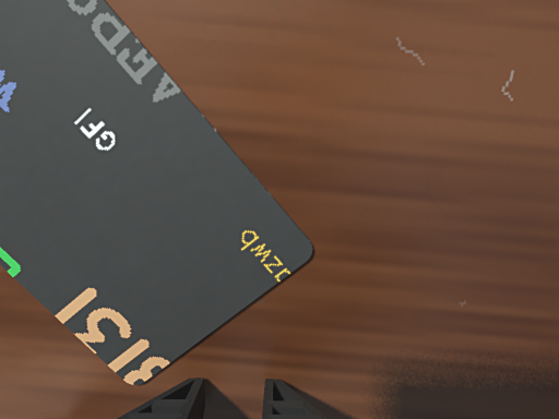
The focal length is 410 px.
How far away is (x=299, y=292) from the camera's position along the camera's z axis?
8.8 cm

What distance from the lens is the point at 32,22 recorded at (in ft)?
0.24

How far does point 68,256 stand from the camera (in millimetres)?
87

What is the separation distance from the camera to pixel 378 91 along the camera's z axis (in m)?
0.08

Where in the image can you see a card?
[125, 192]

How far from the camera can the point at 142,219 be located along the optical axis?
8.4cm

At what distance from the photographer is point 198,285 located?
0.287 ft

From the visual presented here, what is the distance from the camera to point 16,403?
98mm

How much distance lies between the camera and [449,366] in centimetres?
9.2
